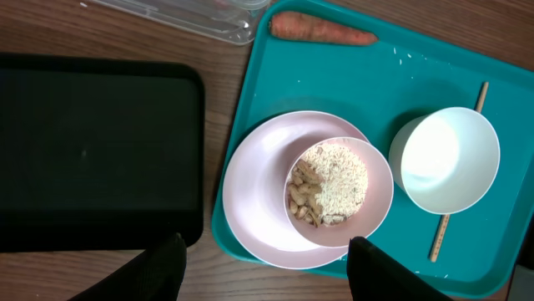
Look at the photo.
In an image editor, if I drag the round white cup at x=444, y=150 horizontally until it overlaps the gripper, which direction, right or left, do I drag?
(A) left (B) right
A

Where would you grab the round white cup, its left or right side, to pull it out toward the nearest side edge of the image?
(A) left (B) right
B

